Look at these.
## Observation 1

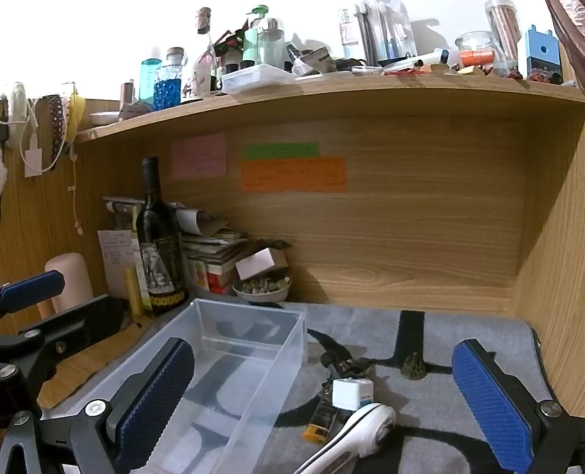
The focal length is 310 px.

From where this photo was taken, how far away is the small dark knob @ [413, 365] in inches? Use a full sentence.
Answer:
Measured from the camera, the small dark knob @ [413, 365] is 13.3 inches away.
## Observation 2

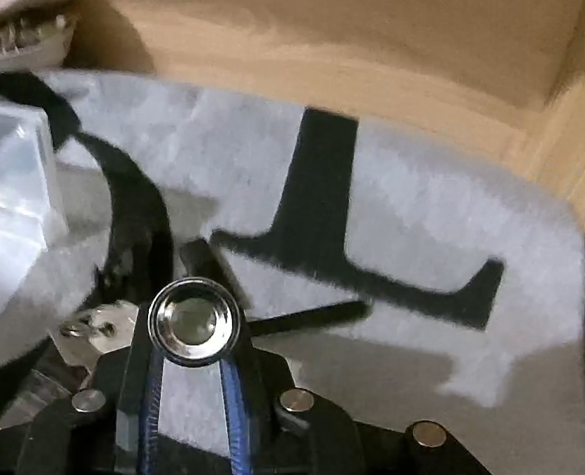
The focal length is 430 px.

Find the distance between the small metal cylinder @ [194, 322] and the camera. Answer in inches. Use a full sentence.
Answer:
As far as I can tell, the small metal cylinder @ [194, 322] is 3.9 inches from the camera.
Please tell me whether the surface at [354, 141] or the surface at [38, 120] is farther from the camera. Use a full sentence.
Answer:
Between the surface at [38, 120] and the surface at [354, 141], the one that lies farther from the camera is the surface at [354, 141].
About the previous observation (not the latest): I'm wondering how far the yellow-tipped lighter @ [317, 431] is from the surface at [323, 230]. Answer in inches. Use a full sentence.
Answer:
The Euclidean distance from the surface at [323, 230] to the yellow-tipped lighter @ [317, 431] measures 14.5 inches.
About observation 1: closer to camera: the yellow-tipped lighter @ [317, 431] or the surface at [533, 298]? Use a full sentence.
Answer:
Between the yellow-tipped lighter @ [317, 431] and the surface at [533, 298], the lens is nearest to the yellow-tipped lighter @ [317, 431].
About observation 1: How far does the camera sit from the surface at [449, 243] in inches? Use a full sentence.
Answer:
The z-distance from the camera to the surface at [449, 243] is 19.3 inches.
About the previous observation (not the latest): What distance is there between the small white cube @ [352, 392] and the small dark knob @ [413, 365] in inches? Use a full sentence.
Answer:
A straight line from the small white cube @ [352, 392] to the small dark knob @ [413, 365] would be 4.4 inches long.
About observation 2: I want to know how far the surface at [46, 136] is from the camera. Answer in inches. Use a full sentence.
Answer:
The surface at [46, 136] sits 6.4 inches from the camera.
